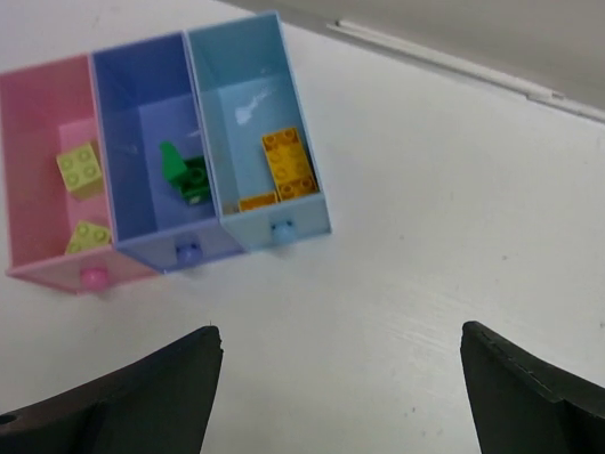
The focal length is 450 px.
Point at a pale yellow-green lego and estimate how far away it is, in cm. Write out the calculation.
Location: (78, 164)
Edges: (72, 149), (90, 196)
Size in the image = √((90 - 72)² + (196 - 149)²) = 50 px
True size ≈ 4.2 cm
Distance = focal length · true size / size in the image = 450 · 4.2 / 50 = 37.8 cm
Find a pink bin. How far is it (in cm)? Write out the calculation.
Location: (46, 99)
Edges: (20, 69), (87, 291)
Size in the image = √((87 - 20)² + (291 - 69)²) = 232 px
True size ≈ 18.1 cm
Distance = focal length · true size / size in the image = 450 · 18.1 / 232 = 35.1 cm
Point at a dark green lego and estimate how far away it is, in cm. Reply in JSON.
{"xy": [185, 176], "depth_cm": 35.5}
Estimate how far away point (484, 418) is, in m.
0.12
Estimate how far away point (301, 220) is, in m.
0.34
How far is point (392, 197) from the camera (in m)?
0.39
